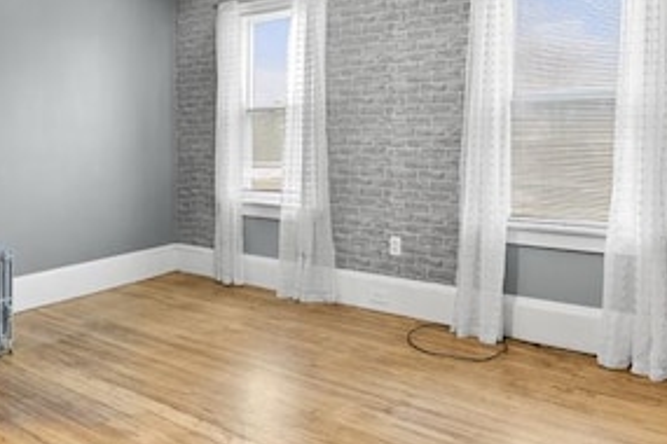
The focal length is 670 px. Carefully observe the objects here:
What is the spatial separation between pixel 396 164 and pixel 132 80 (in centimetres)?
231

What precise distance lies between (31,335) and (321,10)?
2.90 m

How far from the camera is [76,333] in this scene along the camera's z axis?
406 cm

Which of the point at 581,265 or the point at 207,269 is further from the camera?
the point at 207,269

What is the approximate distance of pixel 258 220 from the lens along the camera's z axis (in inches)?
209

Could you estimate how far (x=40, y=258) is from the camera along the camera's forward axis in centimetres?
467

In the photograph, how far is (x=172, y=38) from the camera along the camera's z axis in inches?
219

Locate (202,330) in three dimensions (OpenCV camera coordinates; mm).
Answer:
(-830, 665, 4179)

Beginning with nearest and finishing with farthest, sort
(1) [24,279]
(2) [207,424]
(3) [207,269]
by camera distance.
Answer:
1. (2) [207,424]
2. (1) [24,279]
3. (3) [207,269]

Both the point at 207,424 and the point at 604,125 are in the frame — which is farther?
the point at 604,125

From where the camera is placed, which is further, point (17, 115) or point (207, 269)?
point (207, 269)

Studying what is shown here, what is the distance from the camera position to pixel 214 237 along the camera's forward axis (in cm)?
547

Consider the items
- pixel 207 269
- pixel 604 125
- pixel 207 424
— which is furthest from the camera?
pixel 207 269

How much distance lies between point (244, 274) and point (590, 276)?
2.58 m

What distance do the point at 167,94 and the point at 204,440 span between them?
3.59 meters

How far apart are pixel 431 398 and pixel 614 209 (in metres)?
1.39

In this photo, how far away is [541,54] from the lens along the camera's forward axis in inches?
154

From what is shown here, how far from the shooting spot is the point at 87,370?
3.46 meters

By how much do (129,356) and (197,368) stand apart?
432 millimetres

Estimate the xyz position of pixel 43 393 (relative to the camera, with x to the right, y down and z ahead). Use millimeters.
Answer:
(-1391, 813, 3152)

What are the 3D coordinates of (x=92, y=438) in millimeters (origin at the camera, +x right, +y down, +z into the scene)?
(-987, 870, 2720)

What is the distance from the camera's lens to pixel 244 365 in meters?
3.61

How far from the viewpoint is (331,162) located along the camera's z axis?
15.8 feet
